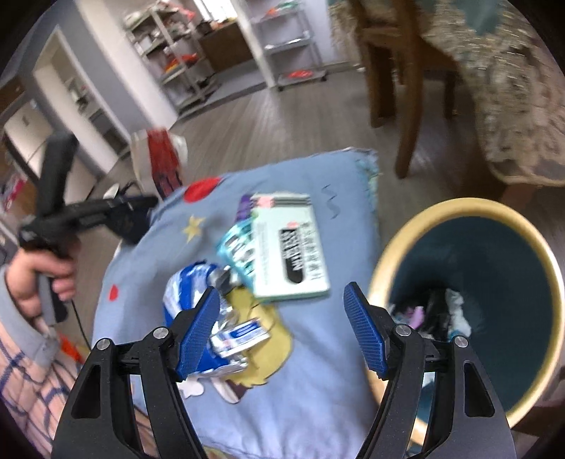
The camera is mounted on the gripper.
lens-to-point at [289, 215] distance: 25.1 cm
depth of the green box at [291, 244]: 22.9 cm
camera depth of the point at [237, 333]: 19.8 cm
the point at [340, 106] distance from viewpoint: 89.1 cm
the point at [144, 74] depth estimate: 134.8 cm
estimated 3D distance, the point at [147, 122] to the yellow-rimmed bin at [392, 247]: 224.2 cm
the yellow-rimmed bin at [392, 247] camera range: 18.7 cm
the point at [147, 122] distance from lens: 157.8 cm
